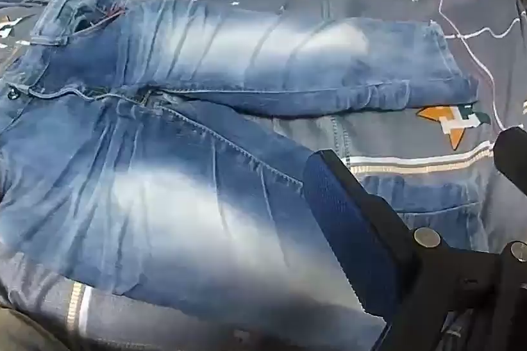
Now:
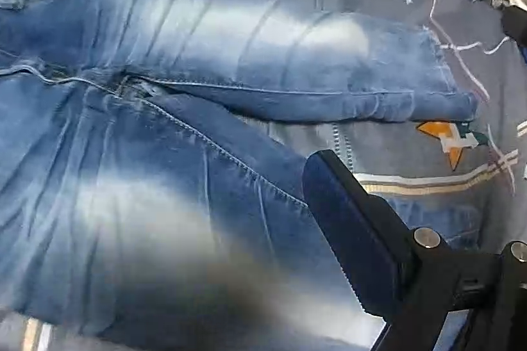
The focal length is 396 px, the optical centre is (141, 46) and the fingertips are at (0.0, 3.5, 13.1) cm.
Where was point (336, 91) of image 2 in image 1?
[332, 87]
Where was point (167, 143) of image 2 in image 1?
[184, 140]
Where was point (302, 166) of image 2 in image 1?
[304, 159]
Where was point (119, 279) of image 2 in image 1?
[145, 248]
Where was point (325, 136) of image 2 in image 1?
[325, 128]
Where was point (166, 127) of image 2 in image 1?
[183, 127]
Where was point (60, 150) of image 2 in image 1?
[99, 151]
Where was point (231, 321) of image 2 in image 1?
[237, 282]
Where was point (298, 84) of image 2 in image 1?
[298, 84]
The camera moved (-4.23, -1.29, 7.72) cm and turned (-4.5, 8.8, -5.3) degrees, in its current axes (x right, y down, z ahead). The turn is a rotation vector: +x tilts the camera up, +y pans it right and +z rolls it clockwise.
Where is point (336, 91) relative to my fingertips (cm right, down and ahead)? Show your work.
In image 1: (332, 87)
Lens distortion: large, but it mostly cancels out here
With the camera's turn undone = (332, 87) rotated by (4.5, -8.8, 5.3) degrees = (258, 68)
Parallax in x = 258 - 336 = -78 px
Pixels from centre = 258 - 141 = 117 px
Depth = (focal length · move right - pixels from centre · move ahead) / parallax = (396 · (-4.23) - 117 · 7.72) / (-78) = (-1675.08 - 903.24) / (-78) = -2578.32 / (-78) = 33.1 cm
Right of the camera ≈ 18.0 cm
Down from the camera ≈ 4.2 cm
Offset = (right, down, depth) - fingertips = (18.0, 4.2, 33.1) - (0.0, 3.5, 13.1) = (18.0, 0.7, 20.0) cm
Would closing now pinch that exact spot? no
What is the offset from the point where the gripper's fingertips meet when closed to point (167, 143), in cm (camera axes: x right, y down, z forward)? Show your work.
In image 1: (184, 140)
Lens distortion: small
With the camera's turn undone = (184, 140) rotated by (4.5, -8.8, 5.3) degrees = (116, 108)
Parallax in x = 116 - 167 = -51 px
Pixels from centre = 116 - 141 = -25 px
Depth = (focal length · move right - pixels from centre · move ahead) / parallax = (396 · (-4.23) - (-25) · 7.72) / (-51) = (-1675.08 - (-193)) / (-51) = -1482.08 / (-51) = 29.1 cm
Right of the camera ≈ 2.0 cm
Down from the camera ≈ 7.3 cm
Offset = (right, down, depth) - fingertips = (2.0, 7.3, 29.1) - (0.0, 3.5, 13.1) = (2.0, 3.8, 16.0) cm
Would closing now pinch that exact spot? no
